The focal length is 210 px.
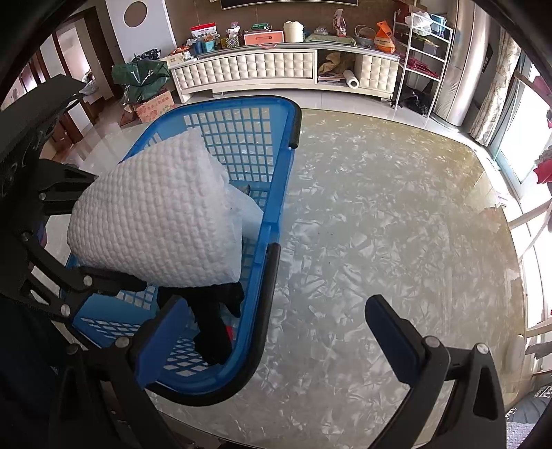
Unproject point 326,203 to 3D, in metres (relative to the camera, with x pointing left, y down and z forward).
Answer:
(-0.065, -0.043, 0.278)

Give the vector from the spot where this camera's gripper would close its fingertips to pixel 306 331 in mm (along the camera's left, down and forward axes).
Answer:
(-28, 62, 73)

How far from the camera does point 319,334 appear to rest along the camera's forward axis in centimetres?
19.9

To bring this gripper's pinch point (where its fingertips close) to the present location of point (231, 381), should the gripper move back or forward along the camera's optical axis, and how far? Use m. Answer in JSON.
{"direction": "back", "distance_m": 0.053}

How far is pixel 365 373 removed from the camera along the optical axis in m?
0.17

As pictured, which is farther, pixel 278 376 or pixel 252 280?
pixel 278 376

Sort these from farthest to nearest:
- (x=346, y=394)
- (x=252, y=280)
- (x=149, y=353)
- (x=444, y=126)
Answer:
1. (x=444, y=126)
2. (x=346, y=394)
3. (x=252, y=280)
4. (x=149, y=353)

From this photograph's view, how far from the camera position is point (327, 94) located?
1261 mm

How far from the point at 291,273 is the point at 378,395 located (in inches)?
6.88

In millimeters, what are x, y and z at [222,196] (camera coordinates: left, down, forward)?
(31, -22, 114)

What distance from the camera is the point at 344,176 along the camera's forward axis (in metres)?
0.30

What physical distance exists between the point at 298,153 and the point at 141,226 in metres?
0.29

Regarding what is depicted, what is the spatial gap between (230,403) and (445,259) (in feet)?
1.05

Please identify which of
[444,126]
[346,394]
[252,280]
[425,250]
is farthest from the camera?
[444,126]

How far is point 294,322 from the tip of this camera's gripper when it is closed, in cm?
9.7

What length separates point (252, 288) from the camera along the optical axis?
9.8cm

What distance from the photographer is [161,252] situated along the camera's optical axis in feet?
0.35

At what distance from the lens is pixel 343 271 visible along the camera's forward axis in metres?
0.23

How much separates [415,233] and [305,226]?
15.5cm

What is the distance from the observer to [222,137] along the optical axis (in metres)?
0.23

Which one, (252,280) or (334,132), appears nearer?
(252,280)

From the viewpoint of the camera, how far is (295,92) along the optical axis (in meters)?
1.30

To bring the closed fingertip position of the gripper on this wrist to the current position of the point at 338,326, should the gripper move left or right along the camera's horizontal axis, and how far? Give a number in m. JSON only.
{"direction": "right", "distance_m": 0.062}

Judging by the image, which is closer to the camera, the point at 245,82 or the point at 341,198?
the point at 341,198

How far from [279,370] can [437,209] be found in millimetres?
315

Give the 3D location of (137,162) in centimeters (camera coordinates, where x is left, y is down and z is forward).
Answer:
(8.4, -4.3, 10.0)

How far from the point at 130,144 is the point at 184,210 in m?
0.53
